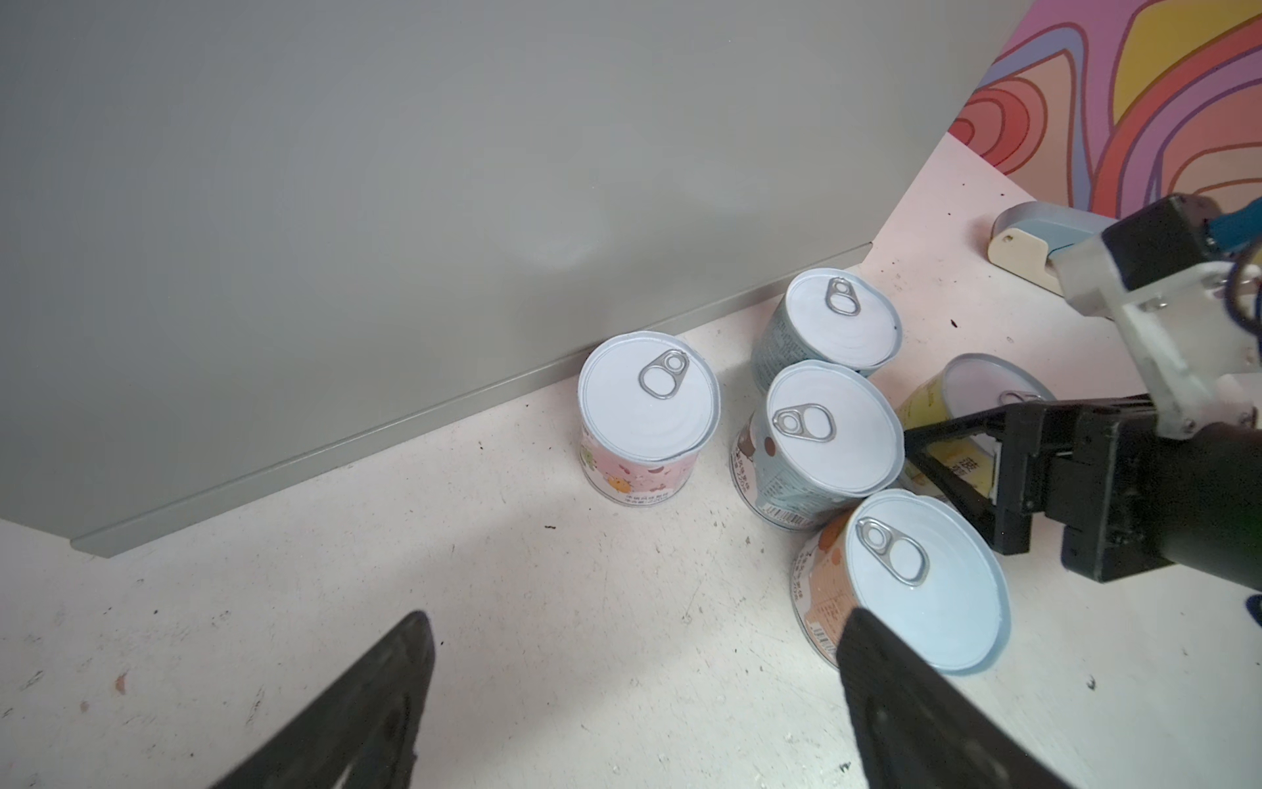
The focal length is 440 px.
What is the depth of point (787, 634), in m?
0.24
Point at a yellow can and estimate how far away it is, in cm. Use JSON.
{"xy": [977, 382], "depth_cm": 25.8}
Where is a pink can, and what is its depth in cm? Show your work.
Position in the image: (645, 415)
Endpoints: (580, 418), (720, 418)
Apparent span = 720 − 580 = 140 px
Physical span ≈ 7.1 cm
Distance = focal length × physical span ÷ apparent span = 440 × 7.1 ÷ 140 = 22.3 cm
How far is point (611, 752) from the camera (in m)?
0.20
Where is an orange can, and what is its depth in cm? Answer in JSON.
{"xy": [921, 580], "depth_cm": 19.8}
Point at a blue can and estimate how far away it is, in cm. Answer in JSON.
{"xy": [829, 320], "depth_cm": 27.2}
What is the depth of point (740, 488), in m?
0.27
